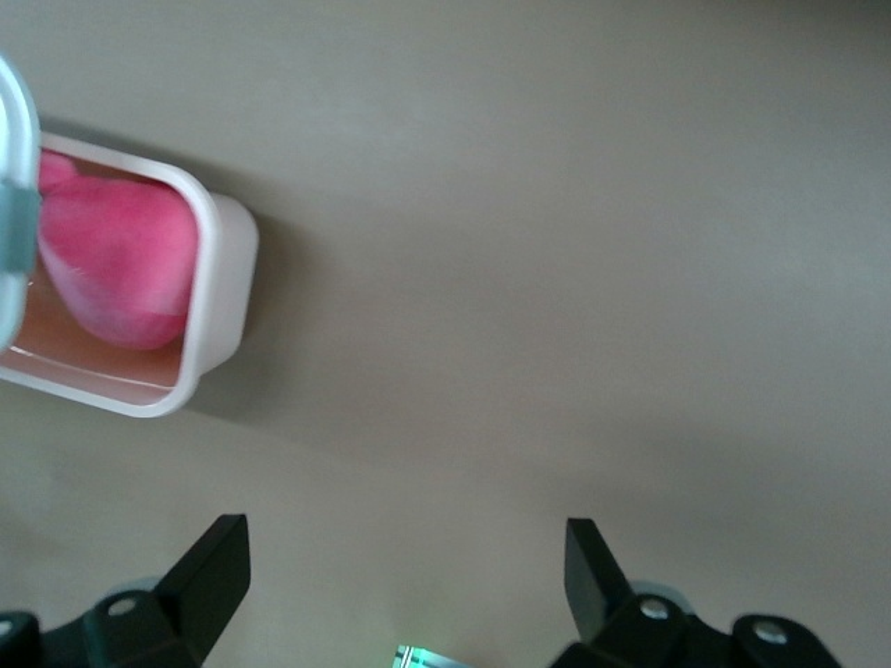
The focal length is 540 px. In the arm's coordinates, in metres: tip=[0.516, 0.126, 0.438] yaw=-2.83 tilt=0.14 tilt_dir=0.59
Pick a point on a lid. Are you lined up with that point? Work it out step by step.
Lid: at (14, 267)
Going straight down, the gripper lands at: (489, 328)
Offset right in the image ≈ -0.318 m
Offset up in the image ≈ 0.078 m
Image right, in the arm's axes = (cos(yaw), sin(yaw)) = (cos(-2.83), sin(-2.83)) = (-0.952, -0.307)
Image up, in the arm's axes = (-sin(yaw), cos(yaw)) = (0.307, -0.952)
Move = offset right × image right + offset up × image up = -0.318 × (-0.952, -0.307) + 0.078 × (0.307, -0.952) = (0.327, 0.023) m
New position = tip + move = (0.516, 0.126) + (0.327, 0.023) = (0.843, 0.149) m
Length of the move = √(0.327² + 0.023²) = 0.328 m
Lined up (within 0.02 m)? 0.328 ≥ 0.02, so no
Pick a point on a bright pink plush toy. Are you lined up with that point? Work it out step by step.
Bright pink plush toy: at (116, 237)
Going straight down, the gripper lands at: (489, 328)
Offset right in the image ≈ -0.324 m
Offset up in the image ≈ 0.102 m
Image right, in the arm's axes = (cos(yaw), sin(yaw)) = (cos(-2.83), sin(-2.83)) = (-0.952, -0.307)
Image up, in the arm's axes = (-sin(yaw), cos(yaw)) = (0.307, -0.952)
Move = offset right × image right + offset up × image up = -0.324 × (-0.952, -0.307) + 0.102 × (0.307, -0.952) = (0.340, 0.002) m
New position = tip + move = (0.516, 0.126) + (0.340, 0.002) = (0.856, 0.128) m
Length of the move = √(0.340² + 0.002²) = 0.340 m
Lined up (within 0.02 m)? 0.340 ≥ 0.02, so no
